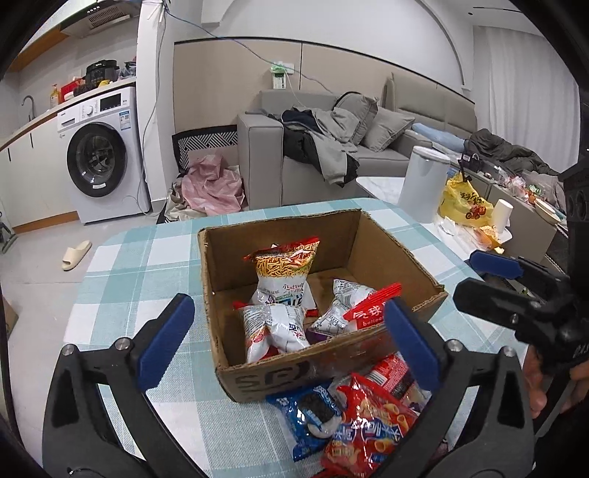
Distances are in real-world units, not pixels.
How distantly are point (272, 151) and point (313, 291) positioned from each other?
1370 mm

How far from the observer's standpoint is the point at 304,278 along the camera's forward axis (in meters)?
0.290

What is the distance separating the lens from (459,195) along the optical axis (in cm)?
84.2

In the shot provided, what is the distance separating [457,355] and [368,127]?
2.162 metres

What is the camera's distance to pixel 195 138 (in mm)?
2094

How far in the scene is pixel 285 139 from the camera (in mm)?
1556

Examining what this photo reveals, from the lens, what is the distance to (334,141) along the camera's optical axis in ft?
5.290

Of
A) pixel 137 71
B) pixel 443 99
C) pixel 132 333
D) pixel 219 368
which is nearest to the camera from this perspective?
pixel 219 368

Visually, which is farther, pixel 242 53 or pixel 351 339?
pixel 242 53

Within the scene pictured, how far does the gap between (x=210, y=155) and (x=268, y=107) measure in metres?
0.791

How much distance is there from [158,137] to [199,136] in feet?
2.370

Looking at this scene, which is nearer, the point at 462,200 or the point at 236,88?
the point at 462,200

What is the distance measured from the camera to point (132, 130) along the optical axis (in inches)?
48.66

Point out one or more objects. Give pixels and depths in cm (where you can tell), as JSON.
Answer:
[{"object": "blue cookie packet", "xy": [309, 416], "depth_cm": 17.2}, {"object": "red packet", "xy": [368, 313], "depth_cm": 21.0}, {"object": "white crumpled bag", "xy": [272, 329], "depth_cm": 21.0}, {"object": "red chip bag", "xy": [368, 430]}, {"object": "upright noodle-snack bag", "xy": [284, 272], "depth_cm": 28.3}, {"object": "open cardboard box", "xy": [398, 254], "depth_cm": 27.2}]

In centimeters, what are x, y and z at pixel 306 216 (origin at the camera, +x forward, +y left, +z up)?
(31.6, -2.5, 1.9)

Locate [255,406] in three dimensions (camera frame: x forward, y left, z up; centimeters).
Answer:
(20.4, 3.9, -20.6)

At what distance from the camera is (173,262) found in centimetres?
40.5

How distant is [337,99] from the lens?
2.143 meters
